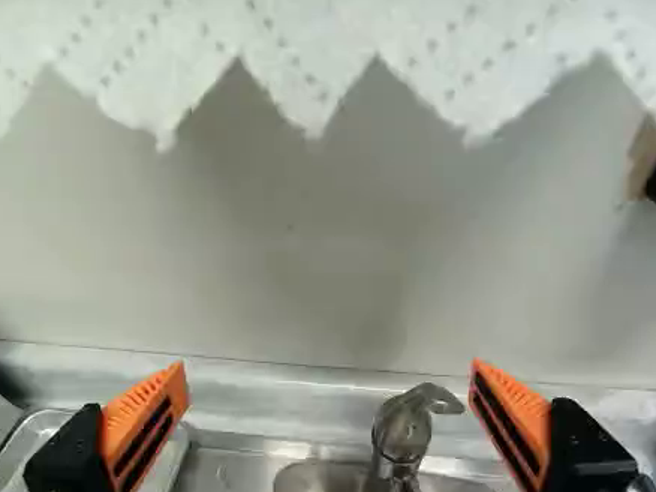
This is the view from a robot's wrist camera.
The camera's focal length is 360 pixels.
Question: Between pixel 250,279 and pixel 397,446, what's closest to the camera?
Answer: pixel 397,446

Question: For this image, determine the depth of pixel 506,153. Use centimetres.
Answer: 24.1

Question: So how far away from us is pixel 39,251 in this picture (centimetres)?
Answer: 34.6

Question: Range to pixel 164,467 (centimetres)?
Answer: 40.8

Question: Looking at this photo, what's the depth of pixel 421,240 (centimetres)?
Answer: 29.1

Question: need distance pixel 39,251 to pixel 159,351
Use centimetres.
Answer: 17.2

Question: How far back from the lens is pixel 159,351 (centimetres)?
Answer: 43.8

